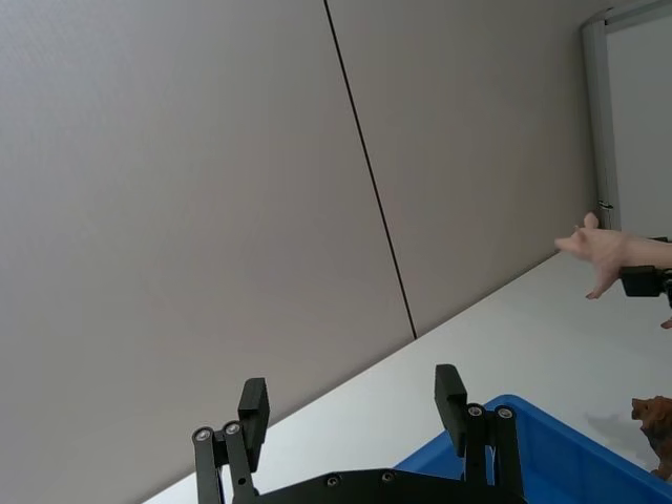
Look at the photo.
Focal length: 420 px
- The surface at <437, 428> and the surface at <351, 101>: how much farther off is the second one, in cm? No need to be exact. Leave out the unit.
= 8
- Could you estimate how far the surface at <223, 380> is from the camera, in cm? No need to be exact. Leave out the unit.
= 48
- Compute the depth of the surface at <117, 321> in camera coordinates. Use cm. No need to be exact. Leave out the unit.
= 42
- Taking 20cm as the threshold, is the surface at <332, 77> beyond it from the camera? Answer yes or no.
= Yes.
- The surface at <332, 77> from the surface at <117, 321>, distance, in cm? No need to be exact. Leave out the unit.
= 36
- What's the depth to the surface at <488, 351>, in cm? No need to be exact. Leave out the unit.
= 53
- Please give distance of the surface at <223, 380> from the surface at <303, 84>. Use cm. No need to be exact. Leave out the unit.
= 36
